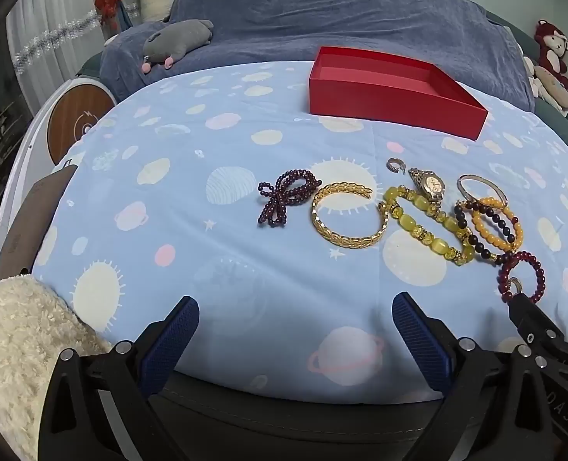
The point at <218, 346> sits 0.124 meters from the camera.
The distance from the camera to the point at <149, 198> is 0.204 meters.
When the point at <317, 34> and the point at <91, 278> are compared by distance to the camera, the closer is the point at <91, 278>.
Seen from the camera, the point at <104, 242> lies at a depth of 0.177 meters.
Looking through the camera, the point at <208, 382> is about 0.115 meters away.
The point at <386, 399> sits 0.097 meters from the camera.
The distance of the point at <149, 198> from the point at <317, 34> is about 1.181 meters.
